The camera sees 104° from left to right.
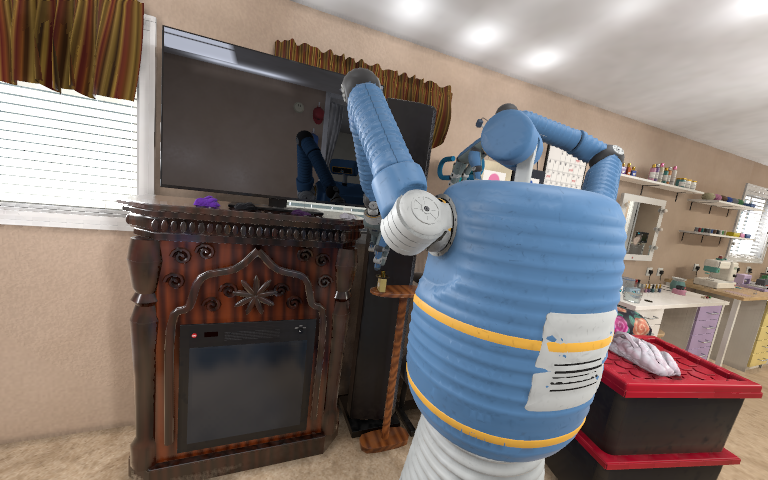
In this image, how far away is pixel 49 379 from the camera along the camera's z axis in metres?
1.411

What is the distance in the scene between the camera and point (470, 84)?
1.947 meters

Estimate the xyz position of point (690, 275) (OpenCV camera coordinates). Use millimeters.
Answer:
(3417, 396, 3395)

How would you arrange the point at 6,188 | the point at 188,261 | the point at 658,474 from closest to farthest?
the point at 188,261 < the point at 6,188 < the point at 658,474

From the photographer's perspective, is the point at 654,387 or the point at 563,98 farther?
the point at 563,98

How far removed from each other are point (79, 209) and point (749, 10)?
314.1 centimetres

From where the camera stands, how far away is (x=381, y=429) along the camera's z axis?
1712 millimetres

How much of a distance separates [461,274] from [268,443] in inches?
55.35

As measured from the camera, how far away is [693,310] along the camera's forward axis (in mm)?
2622

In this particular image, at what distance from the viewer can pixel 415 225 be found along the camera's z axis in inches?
24.23

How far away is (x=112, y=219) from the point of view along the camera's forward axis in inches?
54.41

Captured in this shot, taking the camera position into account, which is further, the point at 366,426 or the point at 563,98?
the point at 563,98

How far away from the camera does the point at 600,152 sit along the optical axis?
1.118 metres

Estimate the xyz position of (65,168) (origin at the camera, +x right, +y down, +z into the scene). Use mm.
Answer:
(-1387, -311, 1326)

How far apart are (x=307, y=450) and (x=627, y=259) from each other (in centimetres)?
310.6

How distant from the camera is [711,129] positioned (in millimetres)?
2680

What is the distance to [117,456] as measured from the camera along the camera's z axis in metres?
1.398

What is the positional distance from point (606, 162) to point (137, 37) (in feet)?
6.289

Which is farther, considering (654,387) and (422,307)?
(654,387)

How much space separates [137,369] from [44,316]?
0.609 meters

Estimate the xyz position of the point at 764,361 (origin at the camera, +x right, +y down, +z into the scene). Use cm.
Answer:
(398.2, 127.1, 318.6)

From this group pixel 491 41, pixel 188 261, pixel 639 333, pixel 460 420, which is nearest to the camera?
pixel 460 420

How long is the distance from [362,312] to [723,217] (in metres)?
4.379
